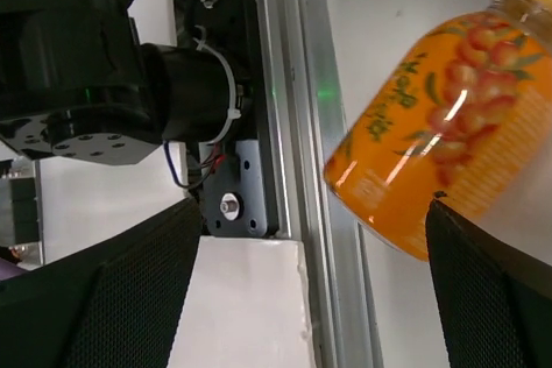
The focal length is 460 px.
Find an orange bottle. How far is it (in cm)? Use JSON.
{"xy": [465, 110], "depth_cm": 15.9}
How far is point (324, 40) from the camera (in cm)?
27.7
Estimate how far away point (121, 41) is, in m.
0.23
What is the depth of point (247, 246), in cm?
31.8
